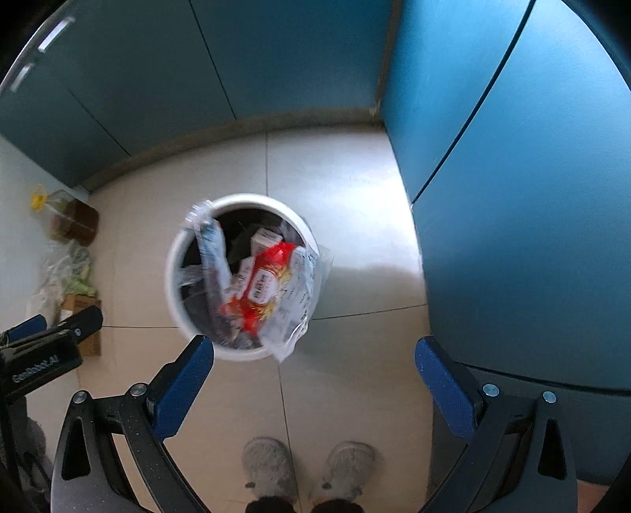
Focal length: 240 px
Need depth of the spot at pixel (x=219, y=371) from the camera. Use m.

0.539 meters

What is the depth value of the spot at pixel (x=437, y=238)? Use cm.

41.3 centimeters

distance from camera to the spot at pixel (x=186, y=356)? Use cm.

9.0 centimeters

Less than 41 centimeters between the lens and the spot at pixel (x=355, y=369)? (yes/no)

No

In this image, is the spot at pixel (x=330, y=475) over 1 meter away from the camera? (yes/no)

No

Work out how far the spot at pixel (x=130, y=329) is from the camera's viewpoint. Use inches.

22.3 inches

